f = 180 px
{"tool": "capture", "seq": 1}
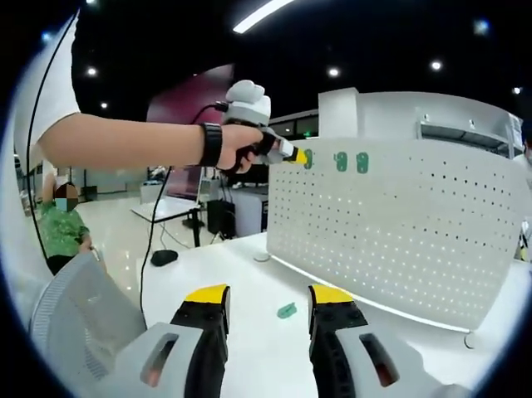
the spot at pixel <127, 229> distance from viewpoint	2.548 m
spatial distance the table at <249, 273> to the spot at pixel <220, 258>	0.135 m
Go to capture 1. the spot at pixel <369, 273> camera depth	0.327 m
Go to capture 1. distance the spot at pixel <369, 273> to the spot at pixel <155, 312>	0.476 m
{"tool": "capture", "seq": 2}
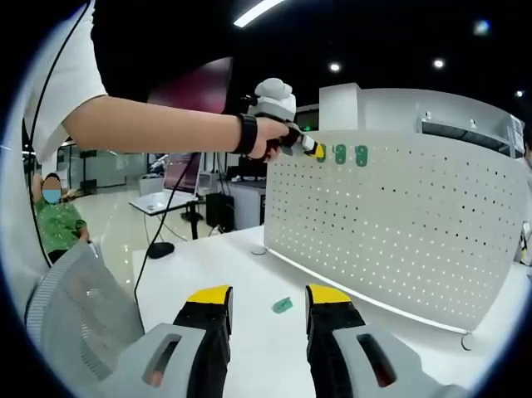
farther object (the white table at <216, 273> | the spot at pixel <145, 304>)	the white table at <216, 273>
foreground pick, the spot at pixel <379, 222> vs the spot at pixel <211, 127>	the spot at pixel <211, 127>
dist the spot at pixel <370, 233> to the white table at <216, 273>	0.385 m
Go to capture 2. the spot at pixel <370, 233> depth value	0.319 m
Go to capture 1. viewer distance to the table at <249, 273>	0.470 m
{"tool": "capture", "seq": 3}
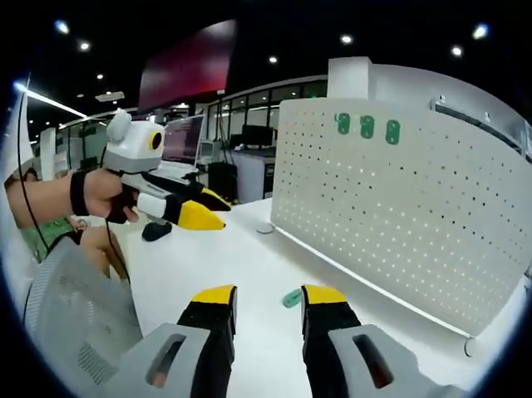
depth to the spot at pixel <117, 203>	0.168 m
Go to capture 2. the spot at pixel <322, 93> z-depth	2.499 m
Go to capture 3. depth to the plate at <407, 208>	0.238 m
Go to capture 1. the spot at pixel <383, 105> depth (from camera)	2.022 m
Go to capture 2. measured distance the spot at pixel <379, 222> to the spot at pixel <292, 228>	0.245 m
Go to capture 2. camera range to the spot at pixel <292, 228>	0.489 m
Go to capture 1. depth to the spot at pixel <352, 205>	0.355 m
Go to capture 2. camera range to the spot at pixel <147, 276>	0.355 m
